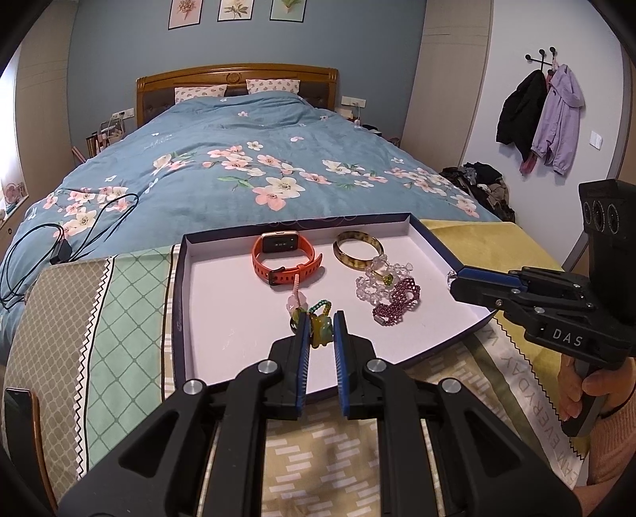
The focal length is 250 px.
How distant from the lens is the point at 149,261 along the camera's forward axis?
0.774ft

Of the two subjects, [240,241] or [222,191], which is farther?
[222,191]

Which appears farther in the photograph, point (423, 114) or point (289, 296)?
point (423, 114)

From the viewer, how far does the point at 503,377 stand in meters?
0.175

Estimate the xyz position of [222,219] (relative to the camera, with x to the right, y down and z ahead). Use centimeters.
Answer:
(-18.1, -6.9, 42.6)

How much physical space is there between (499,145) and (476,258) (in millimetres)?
1685

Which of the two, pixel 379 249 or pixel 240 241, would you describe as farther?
pixel 379 249

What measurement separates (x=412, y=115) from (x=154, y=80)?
2.545 m

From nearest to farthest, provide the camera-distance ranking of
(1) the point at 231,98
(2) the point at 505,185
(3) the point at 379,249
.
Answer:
(3) the point at 379,249
(2) the point at 505,185
(1) the point at 231,98

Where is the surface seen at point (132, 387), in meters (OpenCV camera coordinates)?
(-0.150, 0.104, 0.130)

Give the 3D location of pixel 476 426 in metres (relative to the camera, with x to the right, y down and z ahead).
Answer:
(0.047, 0.051, 0.049)

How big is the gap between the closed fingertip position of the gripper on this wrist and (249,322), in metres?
0.097

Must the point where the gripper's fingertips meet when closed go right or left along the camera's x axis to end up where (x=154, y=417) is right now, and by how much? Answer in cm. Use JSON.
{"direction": "left", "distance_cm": 4.9}

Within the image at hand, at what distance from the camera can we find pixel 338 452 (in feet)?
0.421

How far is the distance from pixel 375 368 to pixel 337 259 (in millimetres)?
206

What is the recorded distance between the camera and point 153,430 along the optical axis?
0.044m

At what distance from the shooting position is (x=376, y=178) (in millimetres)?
764

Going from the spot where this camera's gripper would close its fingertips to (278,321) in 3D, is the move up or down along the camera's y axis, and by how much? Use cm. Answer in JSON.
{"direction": "down", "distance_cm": 2.2}

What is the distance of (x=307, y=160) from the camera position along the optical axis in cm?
81.8

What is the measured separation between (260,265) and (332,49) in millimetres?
2359

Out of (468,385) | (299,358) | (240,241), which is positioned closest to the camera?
(299,358)

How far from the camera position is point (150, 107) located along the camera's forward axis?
1415mm

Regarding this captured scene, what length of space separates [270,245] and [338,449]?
8.24 inches

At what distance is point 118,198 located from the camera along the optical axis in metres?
0.536

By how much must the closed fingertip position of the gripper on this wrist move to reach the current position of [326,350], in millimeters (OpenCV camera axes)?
(5, 42, 63)

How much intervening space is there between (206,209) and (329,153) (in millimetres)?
647

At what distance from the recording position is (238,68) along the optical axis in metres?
1.511
